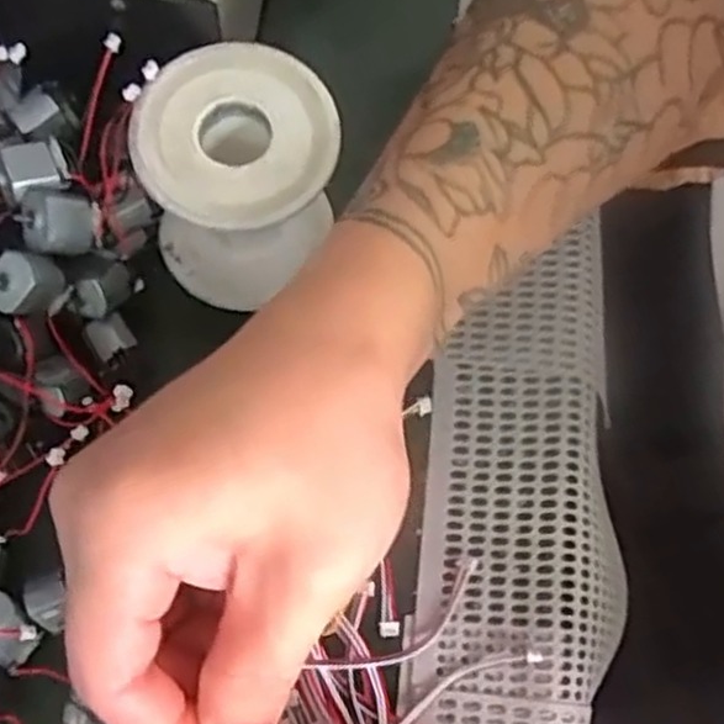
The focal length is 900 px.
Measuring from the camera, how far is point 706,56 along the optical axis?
11.97 inches

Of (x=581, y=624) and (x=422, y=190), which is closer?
(x=422, y=190)

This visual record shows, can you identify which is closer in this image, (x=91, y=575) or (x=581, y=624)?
(x=91, y=575)

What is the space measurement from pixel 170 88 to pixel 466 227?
107mm

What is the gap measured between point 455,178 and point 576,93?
0.053 metres

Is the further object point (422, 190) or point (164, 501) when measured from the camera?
point (422, 190)

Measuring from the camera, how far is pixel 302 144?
284mm

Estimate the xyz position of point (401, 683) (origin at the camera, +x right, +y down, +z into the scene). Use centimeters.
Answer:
(1.3, 10.6, 28.7)

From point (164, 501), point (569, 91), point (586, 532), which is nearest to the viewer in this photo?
point (164, 501)

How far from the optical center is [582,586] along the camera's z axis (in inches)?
11.92

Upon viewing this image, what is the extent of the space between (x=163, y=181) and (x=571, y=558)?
7.13 inches

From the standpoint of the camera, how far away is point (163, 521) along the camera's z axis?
194 mm

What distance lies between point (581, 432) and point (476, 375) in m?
0.042

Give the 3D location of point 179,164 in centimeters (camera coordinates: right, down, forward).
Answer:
(-5.6, -6.0, 27.9)

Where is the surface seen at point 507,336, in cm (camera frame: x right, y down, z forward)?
(5.2, -0.9, 32.9)

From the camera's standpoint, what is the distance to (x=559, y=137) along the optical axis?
27.3 cm

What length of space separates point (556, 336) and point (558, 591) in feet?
0.301

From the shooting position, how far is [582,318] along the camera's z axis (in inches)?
13.18

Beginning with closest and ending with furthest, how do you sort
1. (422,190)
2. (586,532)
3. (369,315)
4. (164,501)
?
1. (164,501)
2. (369,315)
3. (422,190)
4. (586,532)

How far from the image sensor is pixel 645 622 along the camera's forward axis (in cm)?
38.3

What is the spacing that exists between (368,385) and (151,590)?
0.070 metres

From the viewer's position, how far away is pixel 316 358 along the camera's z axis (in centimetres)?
21.4

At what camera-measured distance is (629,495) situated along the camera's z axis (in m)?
0.407
